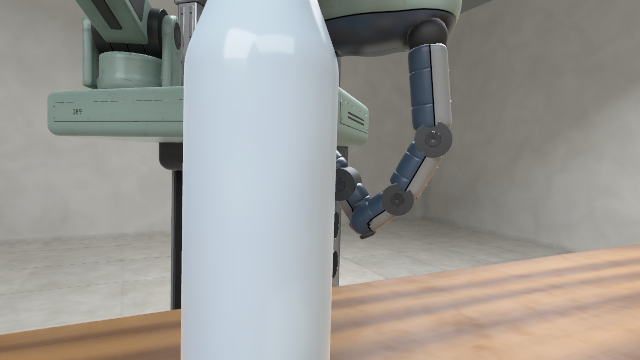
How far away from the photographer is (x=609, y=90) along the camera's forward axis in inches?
144.64

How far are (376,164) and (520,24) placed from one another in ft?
8.07

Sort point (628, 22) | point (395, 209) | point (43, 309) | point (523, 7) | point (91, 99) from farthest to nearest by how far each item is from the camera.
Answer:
1. point (523, 7)
2. point (628, 22)
3. point (43, 309)
4. point (91, 99)
5. point (395, 209)

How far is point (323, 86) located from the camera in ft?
0.44

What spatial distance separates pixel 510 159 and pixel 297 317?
5.07 m

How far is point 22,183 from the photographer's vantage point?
3627 mm

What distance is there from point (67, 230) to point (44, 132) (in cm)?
98.9

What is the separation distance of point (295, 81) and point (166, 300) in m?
2.50

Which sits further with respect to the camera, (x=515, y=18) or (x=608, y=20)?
(x=515, y=18)

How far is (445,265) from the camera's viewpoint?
10.843ft

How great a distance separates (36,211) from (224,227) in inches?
177.20

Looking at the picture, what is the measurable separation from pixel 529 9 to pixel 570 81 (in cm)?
105.2

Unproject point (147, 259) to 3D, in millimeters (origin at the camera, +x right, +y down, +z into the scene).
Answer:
(-1461, 673, 3205)

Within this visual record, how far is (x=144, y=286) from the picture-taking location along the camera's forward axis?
254.8 cm

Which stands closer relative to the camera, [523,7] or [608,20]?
[608,20]

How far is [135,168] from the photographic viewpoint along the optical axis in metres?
4.06

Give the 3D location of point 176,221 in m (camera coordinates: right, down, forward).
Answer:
(-0.372, 0.108, 0.982)

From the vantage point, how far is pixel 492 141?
485.1 centimetres

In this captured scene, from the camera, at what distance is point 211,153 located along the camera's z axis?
12.6cm

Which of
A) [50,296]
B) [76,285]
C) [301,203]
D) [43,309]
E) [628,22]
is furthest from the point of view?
[628,22]

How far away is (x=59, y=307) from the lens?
216.2 cm

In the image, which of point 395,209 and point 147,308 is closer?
point 395,209

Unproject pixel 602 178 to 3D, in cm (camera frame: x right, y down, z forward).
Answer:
(278.1, -1.5, 372.6)
